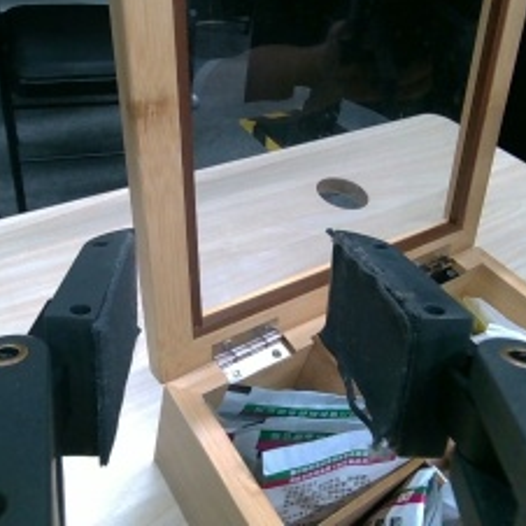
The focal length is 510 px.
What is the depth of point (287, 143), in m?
0.224
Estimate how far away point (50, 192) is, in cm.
143.6
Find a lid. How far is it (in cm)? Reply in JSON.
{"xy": [303, 75], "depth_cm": 21.5}
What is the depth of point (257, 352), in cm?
24.1
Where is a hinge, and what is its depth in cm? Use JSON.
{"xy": [245, 354], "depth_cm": 23.9}
